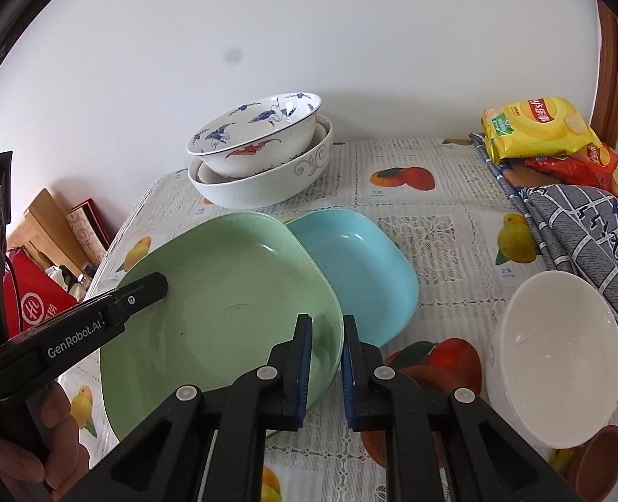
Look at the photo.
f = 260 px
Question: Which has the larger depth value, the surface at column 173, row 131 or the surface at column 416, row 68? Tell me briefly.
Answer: I'd go with the surface at column 173, row 131.

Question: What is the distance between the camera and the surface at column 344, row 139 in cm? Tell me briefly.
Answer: Roughly 41.3 cm.

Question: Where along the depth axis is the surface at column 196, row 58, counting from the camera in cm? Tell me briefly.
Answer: Maybe 31.9 cm.

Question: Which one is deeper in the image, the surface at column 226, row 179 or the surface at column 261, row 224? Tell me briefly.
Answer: The surface at column 226, row 179 sits farther back.

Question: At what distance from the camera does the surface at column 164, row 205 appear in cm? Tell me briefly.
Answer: I'd estimate 40.5 cm.

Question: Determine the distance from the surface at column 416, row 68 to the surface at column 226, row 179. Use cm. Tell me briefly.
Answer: Approximately 32.7 cm.

